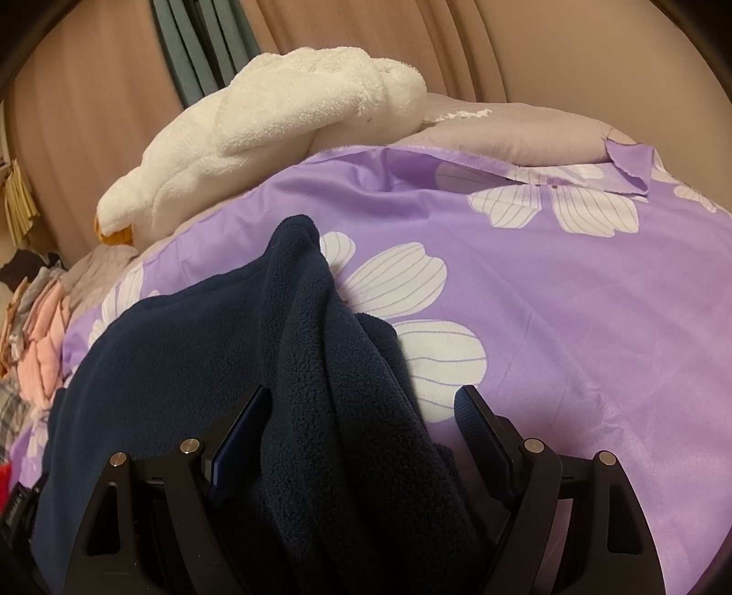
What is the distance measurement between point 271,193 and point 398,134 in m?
0.168

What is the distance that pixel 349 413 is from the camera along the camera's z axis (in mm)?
90

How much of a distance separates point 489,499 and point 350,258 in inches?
7.56

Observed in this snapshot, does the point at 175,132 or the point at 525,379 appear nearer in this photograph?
the point at 525,379

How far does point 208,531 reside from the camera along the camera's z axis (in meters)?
0.043

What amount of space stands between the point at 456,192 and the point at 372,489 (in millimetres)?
243

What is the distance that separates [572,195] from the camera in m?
0.185

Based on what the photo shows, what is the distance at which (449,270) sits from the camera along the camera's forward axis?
0.578 ft

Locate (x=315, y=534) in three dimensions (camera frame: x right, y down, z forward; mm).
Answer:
(-16, 62, 64)

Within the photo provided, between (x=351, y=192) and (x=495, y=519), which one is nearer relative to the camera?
(x=495, y=519)

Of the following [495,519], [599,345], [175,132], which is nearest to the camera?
[495,519]

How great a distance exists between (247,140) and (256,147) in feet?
0.045

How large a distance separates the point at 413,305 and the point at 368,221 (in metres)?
0.114

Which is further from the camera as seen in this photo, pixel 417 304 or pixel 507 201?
pixel 507 201

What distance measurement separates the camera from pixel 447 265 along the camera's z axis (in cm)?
18.1

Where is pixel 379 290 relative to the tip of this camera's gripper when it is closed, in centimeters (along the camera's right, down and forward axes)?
(0.5, -5.4, 5.5)

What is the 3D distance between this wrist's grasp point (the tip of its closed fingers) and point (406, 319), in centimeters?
5.0

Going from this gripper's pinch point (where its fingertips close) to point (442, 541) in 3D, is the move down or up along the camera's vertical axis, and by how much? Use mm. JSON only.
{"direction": "down", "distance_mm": 20}

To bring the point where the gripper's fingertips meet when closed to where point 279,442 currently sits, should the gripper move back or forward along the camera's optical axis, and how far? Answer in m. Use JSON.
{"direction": "back", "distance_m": 0.041}

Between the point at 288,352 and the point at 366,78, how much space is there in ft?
0.994

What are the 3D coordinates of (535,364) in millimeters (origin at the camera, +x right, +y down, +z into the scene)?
(75, 21, 112)

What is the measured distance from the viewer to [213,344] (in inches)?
5.42

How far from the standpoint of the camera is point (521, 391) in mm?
106

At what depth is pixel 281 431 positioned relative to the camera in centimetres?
9.1

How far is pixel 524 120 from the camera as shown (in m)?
0.258

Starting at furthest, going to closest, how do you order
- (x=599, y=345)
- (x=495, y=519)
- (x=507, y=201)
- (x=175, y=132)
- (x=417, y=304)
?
(x=175, y=132), (x=507, y=201), (x=417, y=304), (x=599, y=345), (x=495, y=519)

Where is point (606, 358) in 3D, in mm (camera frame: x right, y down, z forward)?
(110, 18, 98)
